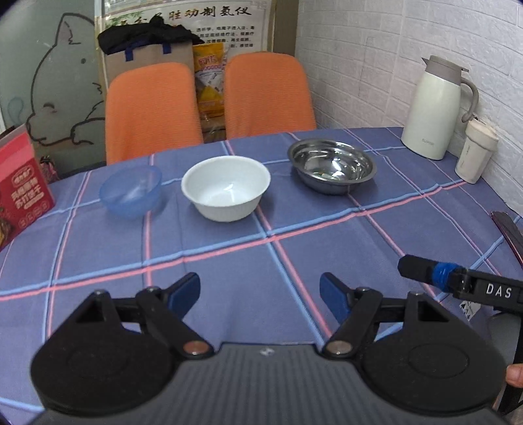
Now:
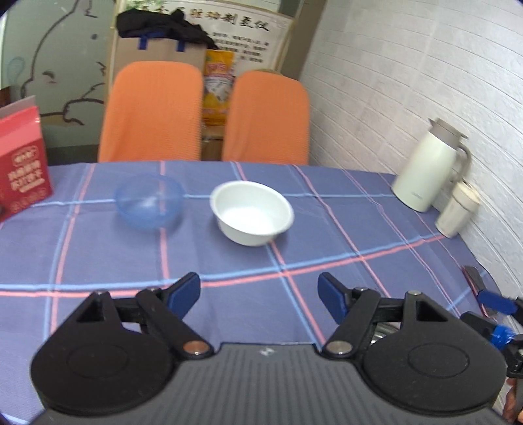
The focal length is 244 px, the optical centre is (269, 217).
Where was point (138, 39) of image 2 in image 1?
[123, 52]
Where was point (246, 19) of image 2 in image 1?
[225, 8]
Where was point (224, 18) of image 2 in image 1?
[203, 13]
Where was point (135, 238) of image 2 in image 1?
[122, 226]
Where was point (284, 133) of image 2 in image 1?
[286, 108]
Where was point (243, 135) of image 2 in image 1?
[243, 118]
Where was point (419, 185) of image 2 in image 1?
[428, 130]
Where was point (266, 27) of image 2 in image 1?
[247, 11]
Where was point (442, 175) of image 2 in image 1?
[451, 115]
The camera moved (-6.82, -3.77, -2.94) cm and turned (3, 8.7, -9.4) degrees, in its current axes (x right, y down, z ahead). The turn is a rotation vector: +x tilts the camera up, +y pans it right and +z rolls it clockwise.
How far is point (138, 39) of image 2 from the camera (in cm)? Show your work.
Same point in image 1: (123, 52)
Lens distortion: too large to triangulate
Depth: about 71.2 cm
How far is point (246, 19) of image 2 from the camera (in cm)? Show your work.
Same point in image 1: (225, 8)
Lens distortion: too large to triangulate
Depth: about 94.2 cm
